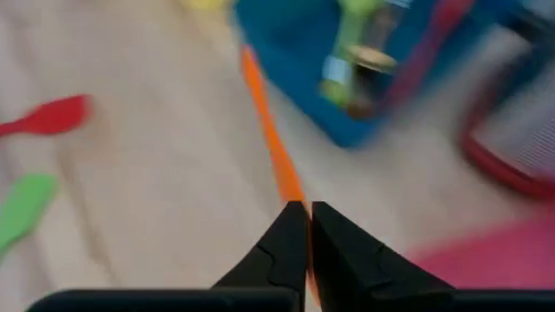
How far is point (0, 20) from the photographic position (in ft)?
1.394

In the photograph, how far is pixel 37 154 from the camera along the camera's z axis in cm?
34.8

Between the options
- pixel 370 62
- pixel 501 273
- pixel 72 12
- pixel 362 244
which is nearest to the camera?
pixel 362 244

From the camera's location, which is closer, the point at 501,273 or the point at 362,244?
the point at 362,244

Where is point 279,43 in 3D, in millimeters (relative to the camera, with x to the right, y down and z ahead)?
(2, -129, 402)

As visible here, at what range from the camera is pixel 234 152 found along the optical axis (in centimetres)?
36.6

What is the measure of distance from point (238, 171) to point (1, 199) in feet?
0.746

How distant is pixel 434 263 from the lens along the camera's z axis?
0.308m

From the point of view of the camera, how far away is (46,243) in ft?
1.080

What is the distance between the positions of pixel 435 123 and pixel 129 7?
38.5 centimetres

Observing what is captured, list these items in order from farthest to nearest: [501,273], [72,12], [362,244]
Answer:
1. [72,12]
2. [501,273]
3. [362,244]

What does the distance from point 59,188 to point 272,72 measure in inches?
9.29

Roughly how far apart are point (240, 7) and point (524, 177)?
0.299 m

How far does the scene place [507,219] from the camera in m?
0.330

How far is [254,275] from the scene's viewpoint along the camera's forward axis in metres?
0.061

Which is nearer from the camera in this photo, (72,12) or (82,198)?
(82,198)

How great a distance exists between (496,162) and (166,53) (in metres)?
0.355

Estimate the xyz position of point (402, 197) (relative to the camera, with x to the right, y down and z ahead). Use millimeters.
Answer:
(121, 40, 344)

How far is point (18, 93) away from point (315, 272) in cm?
42.5

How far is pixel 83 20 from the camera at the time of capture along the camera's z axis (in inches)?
16.64

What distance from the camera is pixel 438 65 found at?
1.250 feet

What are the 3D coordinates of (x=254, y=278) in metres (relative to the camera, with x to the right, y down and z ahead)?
(-0.004, 0.021, 0.060)

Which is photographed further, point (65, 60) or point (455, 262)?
point (65, 60)
